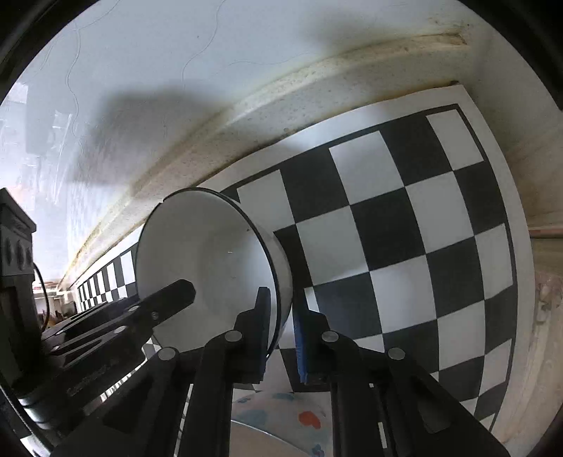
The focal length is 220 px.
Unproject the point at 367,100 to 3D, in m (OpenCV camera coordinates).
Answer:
(0.060, -0.095, 0.119)

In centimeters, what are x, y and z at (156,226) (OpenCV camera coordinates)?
(-8.6, -0.8, 13.4)

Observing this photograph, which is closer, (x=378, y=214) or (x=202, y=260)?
(x=378, y=214)

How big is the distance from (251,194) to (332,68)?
0.108 meters

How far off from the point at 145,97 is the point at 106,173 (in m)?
0.077

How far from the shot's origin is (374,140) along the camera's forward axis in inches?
4.95

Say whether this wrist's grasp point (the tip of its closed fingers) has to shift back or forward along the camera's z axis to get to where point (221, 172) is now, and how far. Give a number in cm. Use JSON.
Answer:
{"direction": "forward", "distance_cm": 4.4}

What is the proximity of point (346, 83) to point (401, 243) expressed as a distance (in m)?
0.105

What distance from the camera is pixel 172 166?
0.147 metres

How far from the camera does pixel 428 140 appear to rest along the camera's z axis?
11.0 cm

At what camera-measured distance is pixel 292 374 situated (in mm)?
151

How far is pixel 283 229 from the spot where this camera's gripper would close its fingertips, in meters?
0.049

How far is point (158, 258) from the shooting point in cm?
14.4

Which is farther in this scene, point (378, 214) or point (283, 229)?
point (283, 229)

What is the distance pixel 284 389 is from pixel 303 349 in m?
0.119

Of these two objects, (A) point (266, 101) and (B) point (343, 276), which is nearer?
(A) point (266, 101)

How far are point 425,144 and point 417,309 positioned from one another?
0.358 ft

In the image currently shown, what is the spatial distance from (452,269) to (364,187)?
8.0cm

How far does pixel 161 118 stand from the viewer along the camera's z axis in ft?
0.316

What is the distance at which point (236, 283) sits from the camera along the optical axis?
6.35 inches

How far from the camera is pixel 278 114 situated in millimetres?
122

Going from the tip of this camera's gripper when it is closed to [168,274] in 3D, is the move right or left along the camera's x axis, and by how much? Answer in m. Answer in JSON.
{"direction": "left", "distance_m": 0.087}

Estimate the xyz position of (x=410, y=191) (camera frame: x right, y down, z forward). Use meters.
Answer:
(0.083, -0.030, 0.118)

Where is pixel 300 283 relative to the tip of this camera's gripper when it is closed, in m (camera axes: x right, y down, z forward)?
(0.013, -0.005, 0.020)

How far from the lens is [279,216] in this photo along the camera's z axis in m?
0.155
